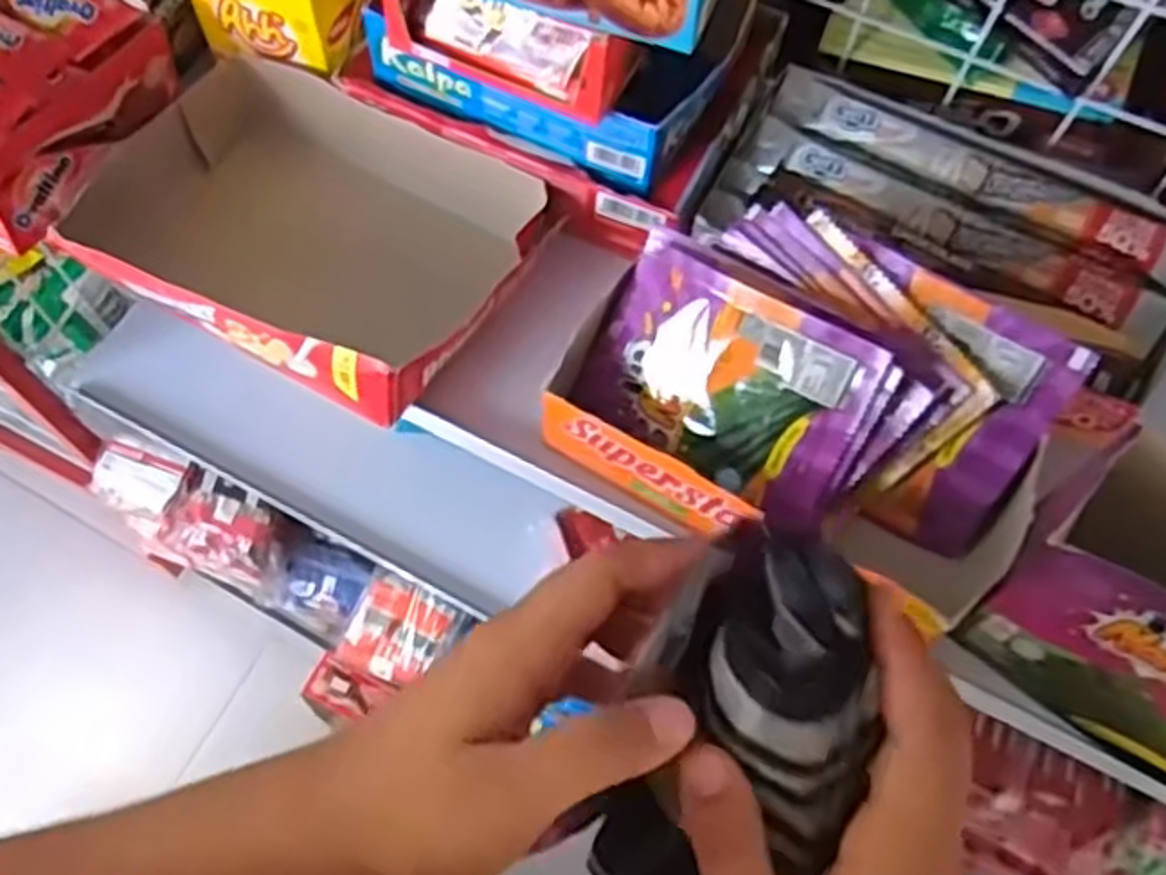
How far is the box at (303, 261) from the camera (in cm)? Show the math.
Edges: (134, 134), (483, 323)
Physical size: about 21.4 cm
Size in the image = sqrt((483 - 134)^2 + (323 - 134)^2) = 397 px
Focal length: about 1030 px
Depth = focal length * physical size / size in the image = 1030 * 21.4 / 397 = 55.5 cm
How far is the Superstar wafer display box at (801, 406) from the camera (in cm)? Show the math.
Edges: (578, 332), (1029, 528)
Physical size: about 23.8 cm
Size in the image = sqrt((1029 - 578)^2 + (528 - 332)^2) = 492 px
Depth = focal length * physical size / size in the image = 1030 * 23.8 / 492 = 49.8 cm
